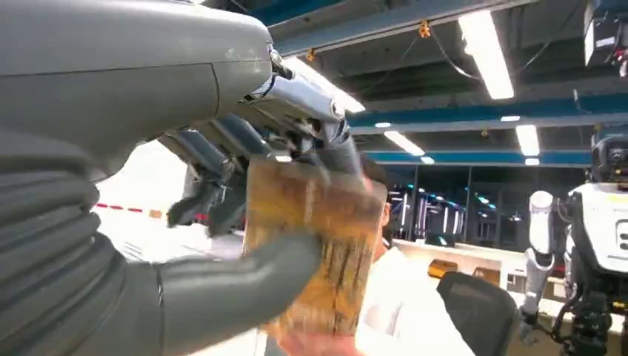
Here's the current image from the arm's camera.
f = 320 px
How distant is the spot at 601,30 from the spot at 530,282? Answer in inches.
approx. 46.4 in

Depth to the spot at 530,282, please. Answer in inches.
approx. 57.2 in

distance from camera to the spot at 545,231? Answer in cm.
approx. 143.2 cm

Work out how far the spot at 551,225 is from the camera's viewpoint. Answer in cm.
approx. 143.0 cm

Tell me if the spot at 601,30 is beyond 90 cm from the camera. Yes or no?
yes

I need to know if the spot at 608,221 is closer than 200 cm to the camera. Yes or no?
yes

